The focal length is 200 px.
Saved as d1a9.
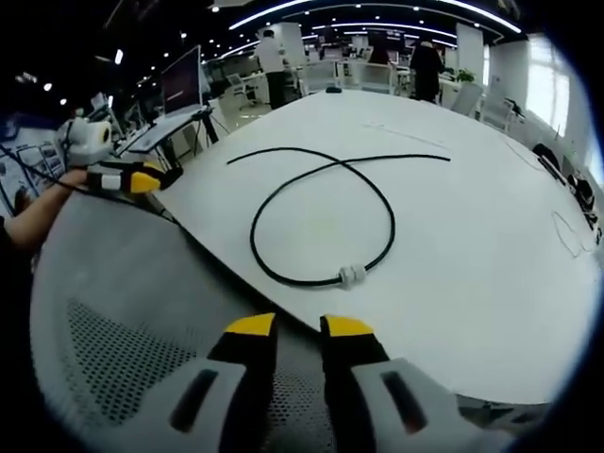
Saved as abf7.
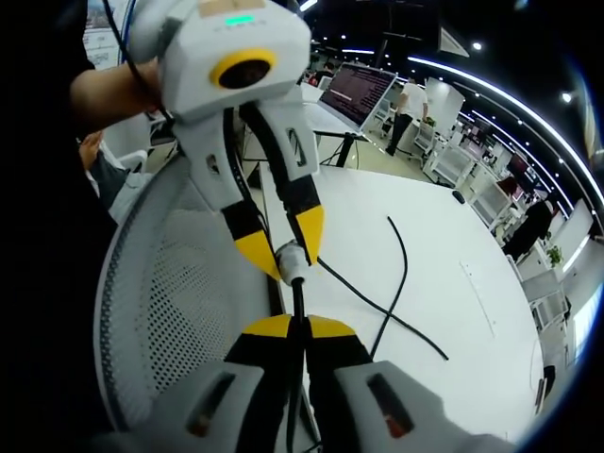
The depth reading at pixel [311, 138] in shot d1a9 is 0.53 metres.
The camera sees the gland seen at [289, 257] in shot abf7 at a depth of 0.14 metres.
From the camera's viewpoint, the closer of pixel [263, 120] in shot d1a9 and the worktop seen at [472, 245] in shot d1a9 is the worktop seen at [472, 245] in shot d1a9.
